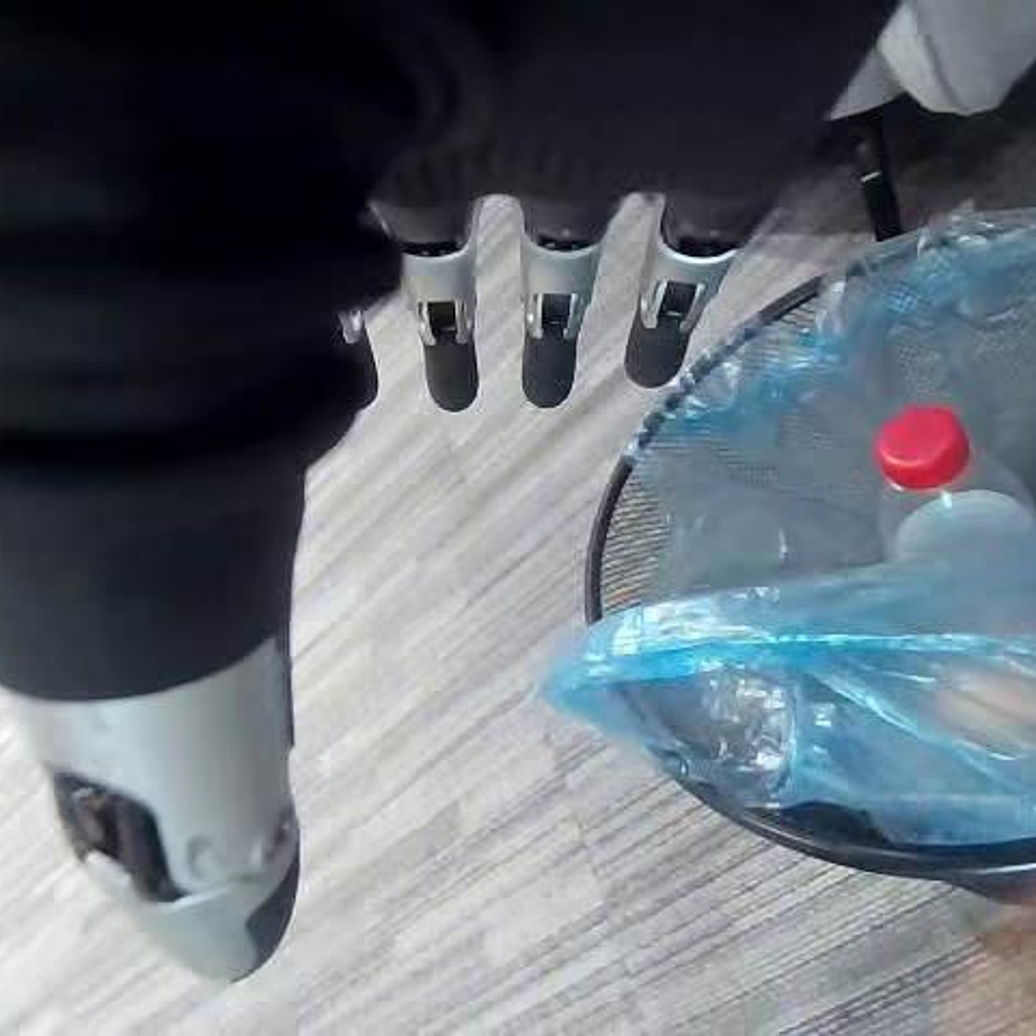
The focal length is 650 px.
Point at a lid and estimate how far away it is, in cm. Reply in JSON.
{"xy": [922, 443], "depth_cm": 23.8}
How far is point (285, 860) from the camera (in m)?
0.105
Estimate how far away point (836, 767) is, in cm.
17.4
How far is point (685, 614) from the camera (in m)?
0.192
